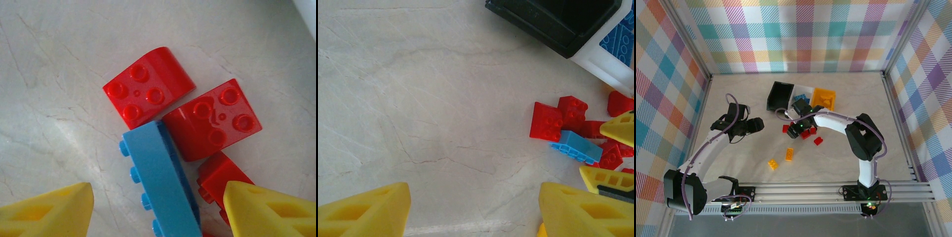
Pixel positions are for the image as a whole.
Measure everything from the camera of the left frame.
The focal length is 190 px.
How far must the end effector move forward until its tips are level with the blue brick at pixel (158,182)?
0.006 meters

